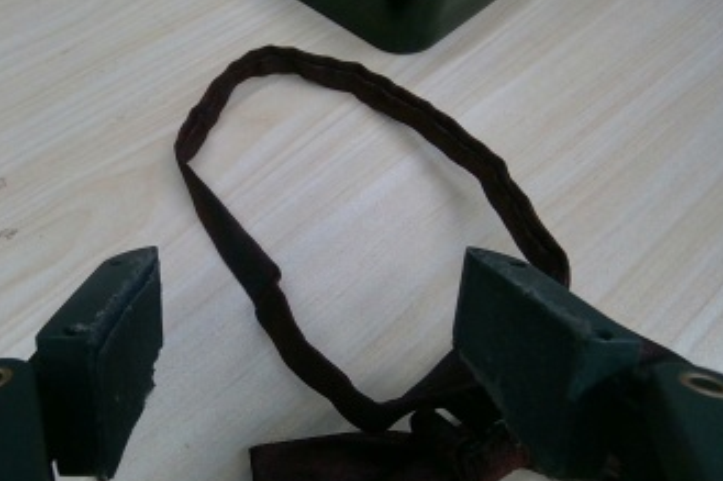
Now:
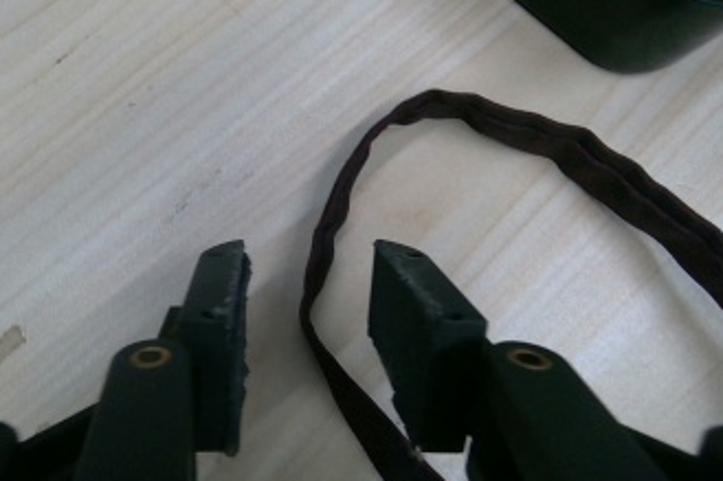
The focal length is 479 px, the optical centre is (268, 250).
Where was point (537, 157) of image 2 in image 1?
[343, 92]
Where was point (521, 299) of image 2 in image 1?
[327, 162]
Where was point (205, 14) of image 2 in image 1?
[153, 31]
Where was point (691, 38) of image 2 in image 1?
[418, 22]
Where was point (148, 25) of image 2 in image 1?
[119, 36]
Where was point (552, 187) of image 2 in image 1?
[351, 107]
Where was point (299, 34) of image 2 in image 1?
[207, 38]
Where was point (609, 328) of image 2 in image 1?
[384, 177]
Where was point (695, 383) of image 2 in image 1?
[440, 206]
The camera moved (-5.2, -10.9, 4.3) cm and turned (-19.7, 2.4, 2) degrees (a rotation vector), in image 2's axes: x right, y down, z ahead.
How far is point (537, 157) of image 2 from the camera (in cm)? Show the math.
Same point in image 1: (343, 92)
Lens distortion: small
Corrected for the turn = (343, 92) rotated by (19.7, -2.4, -2) degrees = (326, -125)
Shift in y = -125 - 157 = -282 px
Pixels from centre = -125 - 250 = -375 px
Depth = (focal length · move down - pixels from centre · move ahead) / shift = (479 · (-10.9) - (-375) · 4.3) / (-282) = (-5221.1 - (-1612.5)) / (-282) = -3608.6 / (-282) = 12.8 cm
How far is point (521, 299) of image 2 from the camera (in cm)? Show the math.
Same point in image 1: (327, 162)
Lens distortion: small
Corrected for the turn = (327, 162) rotated by (19.7, -2.4, -2) degrees = (307, -29)
Shift in y = -29 - 299 = -328 px
Pixels from centre = -29 - 250 = -279 px
Depth = (focal length · move down - pixels from centre · move ahead) / shift = (479 · (-10.9) - (-279) · 4.3) / (-328) = (-5221.1 - (-1199.7)) / (-328) = -4021.4 / (-328) = 12.3 cm
